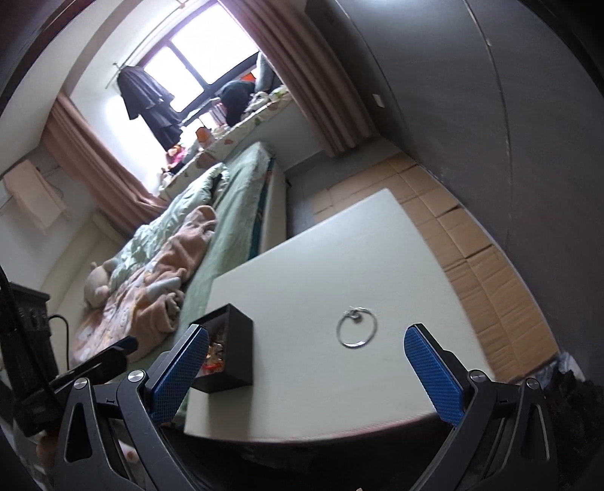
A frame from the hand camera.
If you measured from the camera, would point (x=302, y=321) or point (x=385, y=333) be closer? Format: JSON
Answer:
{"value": "point (x=385, y=333)"}
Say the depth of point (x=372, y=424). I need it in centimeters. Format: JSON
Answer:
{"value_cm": 17.7}
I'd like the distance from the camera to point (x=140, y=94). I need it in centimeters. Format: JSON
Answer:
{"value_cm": 131.8}
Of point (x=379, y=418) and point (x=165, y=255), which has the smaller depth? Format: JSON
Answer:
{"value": "point (x=379, y=418)"}
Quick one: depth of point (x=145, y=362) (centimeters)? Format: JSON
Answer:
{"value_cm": 48.1}
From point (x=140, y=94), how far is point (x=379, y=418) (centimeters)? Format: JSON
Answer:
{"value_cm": 258.4}
